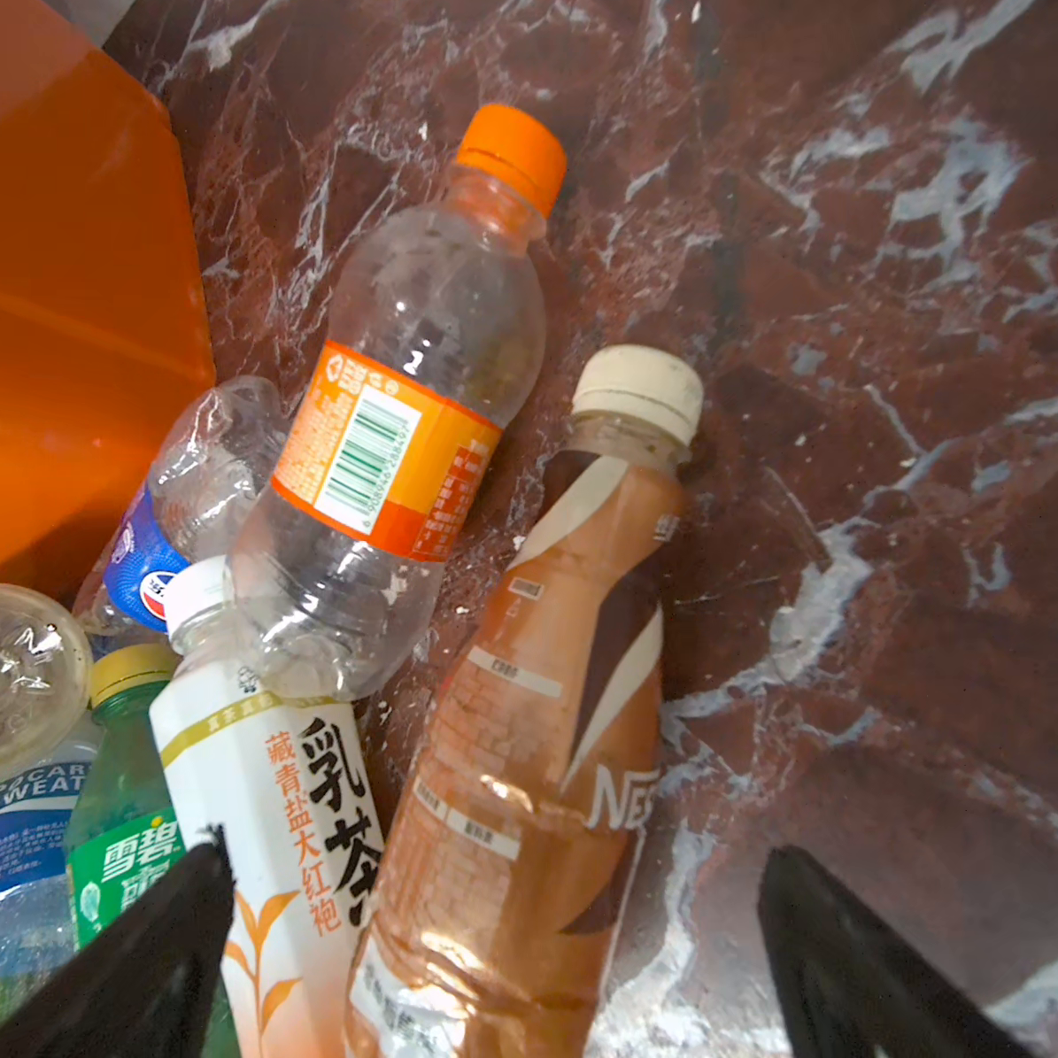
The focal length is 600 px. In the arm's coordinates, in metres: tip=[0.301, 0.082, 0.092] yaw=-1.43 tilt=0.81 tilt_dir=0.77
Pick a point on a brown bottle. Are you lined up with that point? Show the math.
Brown bottle: at (535, 731)
Where the gripper would land, going straight down: (566, 817)
Offset right in the picture ≈ -0.006 m
Offset up in the picture ≈ 0.016 m
Picture right, in the arm's axes = (cos(yaw), sin(yaw)) = (cos(-1.43), sin(-1.43)) = (0.140, -0.990)
Picture up, in the arm's axes = (-sin(yaw), cos(yaw)) = (0.990, 0.140)
Move = offset right × picture right + offset up × picture up = -0.006 × (0.140, -0.990) + 0.016 × (0.990, 0.140) = (0.015, 0.008) m
New position = tip + move = (0.301, 0.082) + (0.015, 0.008) = (0.316, 0.090) m
Length of the move = √(0.015² + 0.008²) = 0.017 m
Lined up (within 0.02 m)? 0.017 < 0.02, so yes
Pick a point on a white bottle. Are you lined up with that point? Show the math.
White bottle: at (276, 804)
Where the gripper would land, going straight down: (566, 817)
Offset right in the picture ≈ -0.088 m
Offset up in the picture ≈ -0.009 m, ignoring height (the point only appears above the landing spot because of the viewpoint)
Picture right, in the arm's axes = (cos(yaw), sin(yaw)) = (cos(-1.43), sin(-1.43)) = (0.140, -0.990)
Picture up, in the arm's axes = (-sin(yaw), cos(yaw)) = (0.990, 0.140)
Move = offset right × picture right + offset up × picture up = -0.088 × (0.140, -0.990) + (-0.009) × (0.990, 0.140) = (-0.021, 0.086) m
New position = tip + move = (0.301, 0.082) + (-0.021, 0.086) = (0.280, 0.168) m
Length of the move = √((-0.021)² + 0.086²) = 0.089 m
Lined up (within 0.02 m)? 0.089 ≥ 0.02, so no
